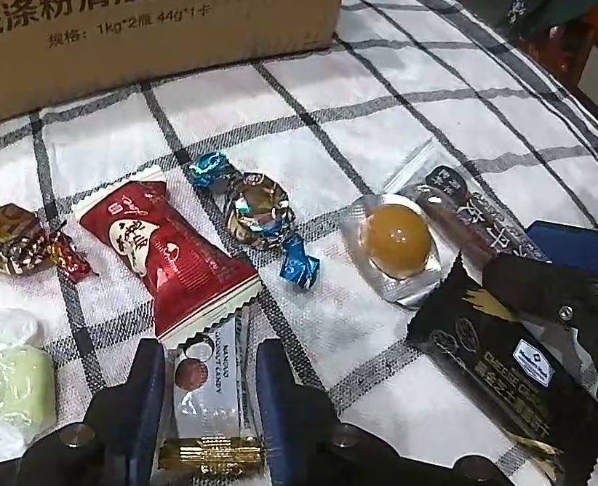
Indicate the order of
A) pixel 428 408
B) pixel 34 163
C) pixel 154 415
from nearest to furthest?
pixel 154 415 < pixel 428 408 < pixel 34 163

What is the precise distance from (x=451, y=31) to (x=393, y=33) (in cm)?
5.9

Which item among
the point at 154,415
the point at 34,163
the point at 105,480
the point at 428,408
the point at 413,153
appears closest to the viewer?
the point at 105,480

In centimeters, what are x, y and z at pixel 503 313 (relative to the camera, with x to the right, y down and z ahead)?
(7.4, 2.4, 14.7)

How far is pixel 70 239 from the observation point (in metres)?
0.133

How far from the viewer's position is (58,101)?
6.86 inches

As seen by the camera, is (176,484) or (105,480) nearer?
(105,480)

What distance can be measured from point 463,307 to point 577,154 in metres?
0.168

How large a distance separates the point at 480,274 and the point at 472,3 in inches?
106.44

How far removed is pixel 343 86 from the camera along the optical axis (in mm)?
219

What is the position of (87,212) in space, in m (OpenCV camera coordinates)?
(-0.072, -0.011, 0.141)

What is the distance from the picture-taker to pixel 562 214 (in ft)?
0.656

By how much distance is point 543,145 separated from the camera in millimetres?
231

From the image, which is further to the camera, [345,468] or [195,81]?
[195,81]

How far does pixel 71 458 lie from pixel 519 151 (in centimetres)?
24.0

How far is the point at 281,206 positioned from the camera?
0.489 ft

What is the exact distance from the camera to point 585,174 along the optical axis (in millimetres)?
225

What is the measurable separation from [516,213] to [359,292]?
0.096 meters

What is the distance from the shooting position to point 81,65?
166mm

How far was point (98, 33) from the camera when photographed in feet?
0.516

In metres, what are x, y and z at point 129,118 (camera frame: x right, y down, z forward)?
(-0.073, -0.055, 0.180)

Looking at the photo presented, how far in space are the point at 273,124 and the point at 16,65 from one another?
4.50 inches
